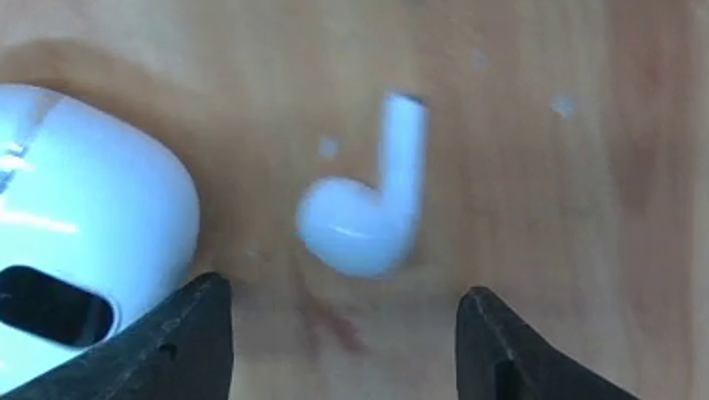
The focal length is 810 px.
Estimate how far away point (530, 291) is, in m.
0.153
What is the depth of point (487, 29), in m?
0.130
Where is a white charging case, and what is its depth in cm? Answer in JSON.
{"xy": [38, 244], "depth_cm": 12.0}
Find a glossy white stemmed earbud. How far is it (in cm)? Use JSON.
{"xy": [355, 219], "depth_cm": 13.7}
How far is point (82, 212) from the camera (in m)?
0.120
